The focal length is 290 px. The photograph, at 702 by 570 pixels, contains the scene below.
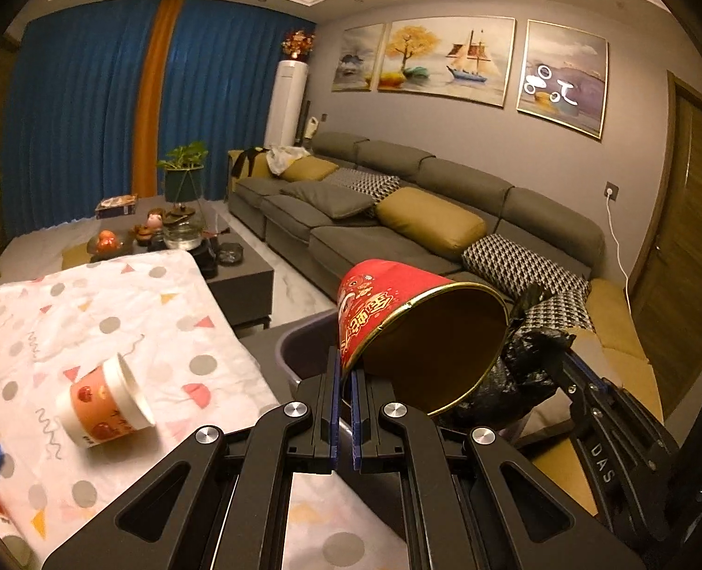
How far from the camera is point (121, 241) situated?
2.763 feet

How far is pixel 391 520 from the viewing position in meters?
0.17

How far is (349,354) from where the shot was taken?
10.5 centimetres

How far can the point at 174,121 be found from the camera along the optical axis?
216.5 centimetres

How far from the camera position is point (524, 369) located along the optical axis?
0.495 feet

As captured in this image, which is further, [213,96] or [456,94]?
[213,96]

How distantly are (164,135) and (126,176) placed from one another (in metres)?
0.58

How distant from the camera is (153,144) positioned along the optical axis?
6.951 ft

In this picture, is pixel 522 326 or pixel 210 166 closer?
pixel 522 326

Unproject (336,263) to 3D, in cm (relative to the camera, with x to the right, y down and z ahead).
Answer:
(-7.3, -10.4, 138.8)

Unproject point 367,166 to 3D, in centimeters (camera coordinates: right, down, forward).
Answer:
(13.5, -96.6, 217.8)

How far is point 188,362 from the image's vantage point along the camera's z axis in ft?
0.88

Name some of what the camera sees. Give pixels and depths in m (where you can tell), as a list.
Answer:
- dark coffee table (237, 268): 0.942 m
- patterned tablecloth (116, 324): 0.273 m
- red paper bowl (396, 310): 0.100 m
- purple bin (298, 348): 0.292 m
- grey sofa (364, 248): 1.369 m
- orange-and-white cup (102, 403)

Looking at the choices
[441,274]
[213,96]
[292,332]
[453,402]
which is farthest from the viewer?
[213,96]

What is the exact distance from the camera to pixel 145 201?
4.561 feet

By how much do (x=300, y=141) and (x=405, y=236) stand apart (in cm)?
216.1

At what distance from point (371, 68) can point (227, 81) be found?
5.101ft

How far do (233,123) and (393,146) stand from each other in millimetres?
1896
